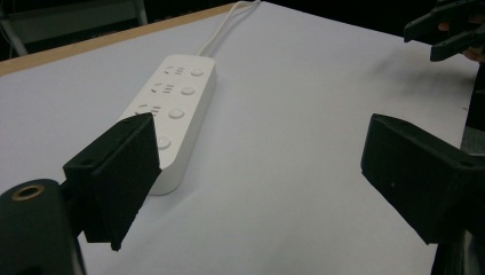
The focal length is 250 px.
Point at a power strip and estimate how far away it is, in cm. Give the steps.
Pixel: (174, 95)
Edges: (128, 107), (198, 132)
Apparent size = √((198 - 128)² + (132 - 107)²) = 74 px
True size ≈ 7.4 cm
Distance = focal length × true size / apparent size = 250 × 7.4 / 74 = 25.0 cm
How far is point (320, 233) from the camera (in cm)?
19.3
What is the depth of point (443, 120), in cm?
31.2
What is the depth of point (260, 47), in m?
0.456
